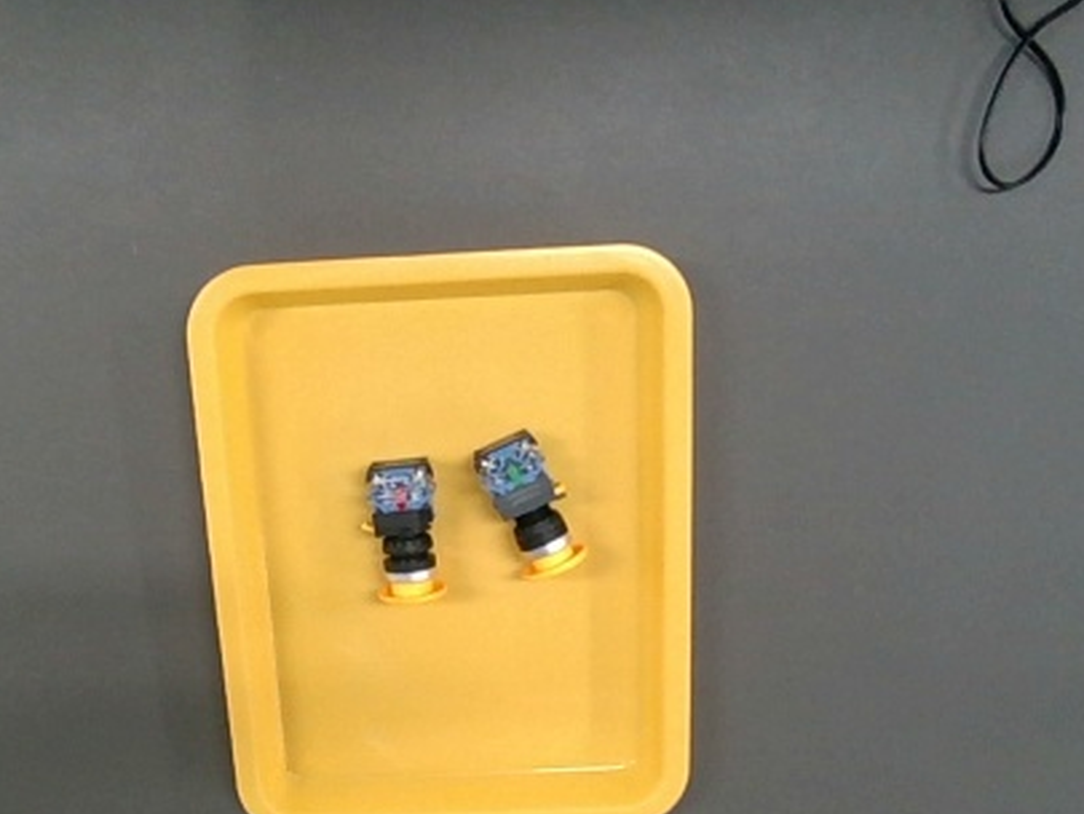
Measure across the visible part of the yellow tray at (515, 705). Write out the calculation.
True size ≈ 26.4 cm
Edges: (212, 555), (688, 532)
Size in pixels = √((688 - 212)² + (555 - 532)²) = 477 px
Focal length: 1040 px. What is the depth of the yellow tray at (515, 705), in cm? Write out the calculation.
Distance = focal length × true size / size in pixels = 1040 × 26.4 / 477 = 57.6 cm
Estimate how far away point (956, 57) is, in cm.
53.3
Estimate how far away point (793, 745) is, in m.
0.627
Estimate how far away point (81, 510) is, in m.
0.608
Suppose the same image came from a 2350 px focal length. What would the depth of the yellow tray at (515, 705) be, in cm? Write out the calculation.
Distance = focal length × true size / size in pixels = 2350 × 26.4 / 477 = 130.1 cm
